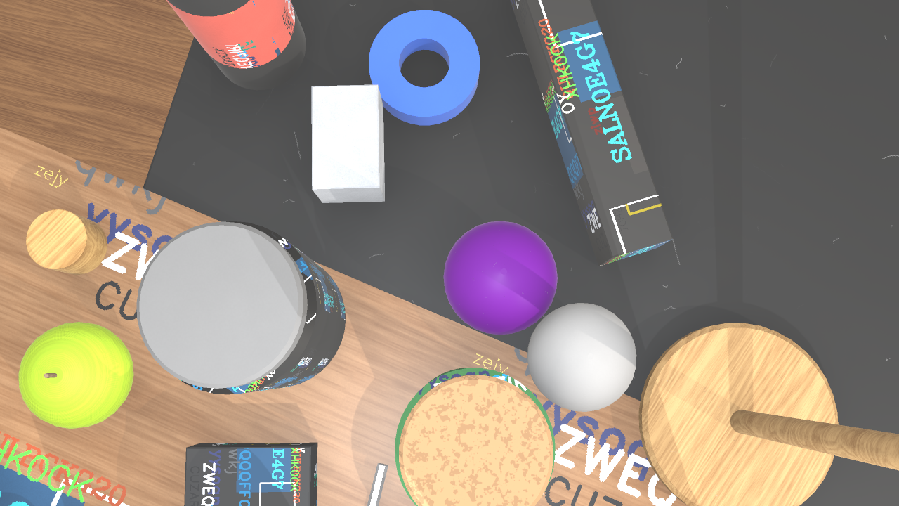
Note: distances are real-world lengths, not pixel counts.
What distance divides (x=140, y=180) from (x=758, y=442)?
1.249 meters

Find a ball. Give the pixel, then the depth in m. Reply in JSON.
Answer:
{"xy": [500, 277], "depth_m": 0.457}

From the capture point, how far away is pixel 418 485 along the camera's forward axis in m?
0.387

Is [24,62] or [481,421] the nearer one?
[481,421]

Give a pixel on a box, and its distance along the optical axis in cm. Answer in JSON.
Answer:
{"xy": [348, 143], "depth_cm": 49.1}

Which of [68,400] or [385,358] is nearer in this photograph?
[68,400]

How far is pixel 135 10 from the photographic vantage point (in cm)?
152.0

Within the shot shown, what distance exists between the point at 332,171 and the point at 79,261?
0.161 m

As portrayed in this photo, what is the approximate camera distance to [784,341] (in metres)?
0.503

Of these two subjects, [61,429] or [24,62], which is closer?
[61,429]

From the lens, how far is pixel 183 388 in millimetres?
512

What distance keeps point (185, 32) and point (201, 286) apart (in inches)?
49.69

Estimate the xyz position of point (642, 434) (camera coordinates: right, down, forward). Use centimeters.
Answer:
(11.6, 10.9, 50.0)

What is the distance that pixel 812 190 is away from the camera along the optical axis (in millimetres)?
532

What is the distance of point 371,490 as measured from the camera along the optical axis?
0.501 meters

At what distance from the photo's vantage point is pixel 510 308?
46.1 centimetres

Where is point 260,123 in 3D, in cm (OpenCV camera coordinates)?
(-12.2, -8.3, 53.7)

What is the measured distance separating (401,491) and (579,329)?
150mm

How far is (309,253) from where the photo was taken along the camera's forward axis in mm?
526
